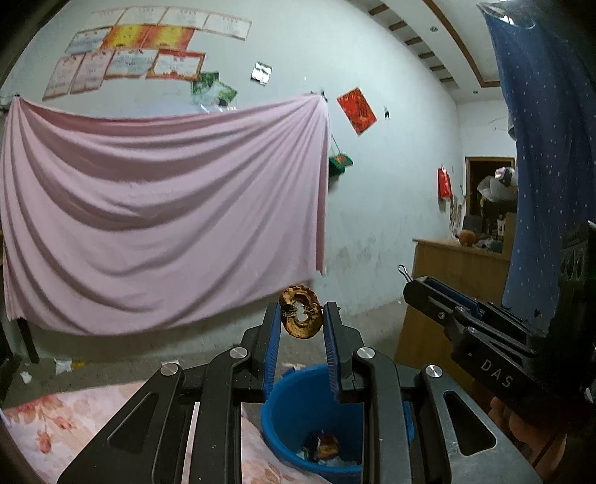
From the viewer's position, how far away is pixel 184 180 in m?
0.870

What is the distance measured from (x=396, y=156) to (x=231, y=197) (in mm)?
1456

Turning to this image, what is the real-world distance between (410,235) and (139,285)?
2097mm

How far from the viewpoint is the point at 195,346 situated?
1051 mm

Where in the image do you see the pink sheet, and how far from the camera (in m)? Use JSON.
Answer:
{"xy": [160, 209], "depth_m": 0.824}

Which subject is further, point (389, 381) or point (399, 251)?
point (399, 251)

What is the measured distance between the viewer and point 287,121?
1.106 metres

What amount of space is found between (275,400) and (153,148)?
3.267 feet

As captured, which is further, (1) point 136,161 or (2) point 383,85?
(2) point 383,85

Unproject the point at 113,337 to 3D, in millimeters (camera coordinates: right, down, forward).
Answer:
(-914, 423, 784)

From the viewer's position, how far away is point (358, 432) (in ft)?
1.268

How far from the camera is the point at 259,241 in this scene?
1.094 m

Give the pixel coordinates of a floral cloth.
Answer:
[56, 417]

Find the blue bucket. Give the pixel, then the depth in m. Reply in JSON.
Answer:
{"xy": [298, 413], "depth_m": 0.389}

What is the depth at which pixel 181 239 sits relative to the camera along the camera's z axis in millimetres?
900

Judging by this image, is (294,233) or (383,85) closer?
(294,233)

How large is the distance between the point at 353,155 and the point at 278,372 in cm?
141.0

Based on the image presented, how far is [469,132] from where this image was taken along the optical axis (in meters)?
2.537

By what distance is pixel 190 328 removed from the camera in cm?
102.8

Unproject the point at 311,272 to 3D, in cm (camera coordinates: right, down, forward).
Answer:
(6.5, 11.7, 124.9)
